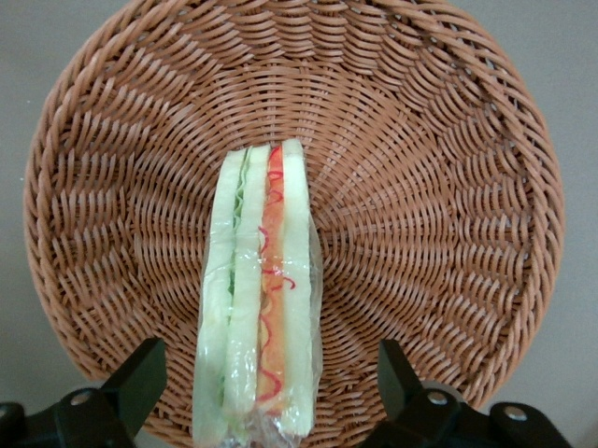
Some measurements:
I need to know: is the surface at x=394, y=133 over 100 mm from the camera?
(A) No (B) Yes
B
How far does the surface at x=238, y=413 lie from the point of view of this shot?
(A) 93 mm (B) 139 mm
B
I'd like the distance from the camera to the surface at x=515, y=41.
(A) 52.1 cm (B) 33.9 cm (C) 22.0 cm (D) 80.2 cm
C
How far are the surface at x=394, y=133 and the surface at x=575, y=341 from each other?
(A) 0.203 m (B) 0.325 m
A
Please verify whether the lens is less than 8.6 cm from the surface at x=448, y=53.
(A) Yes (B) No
B
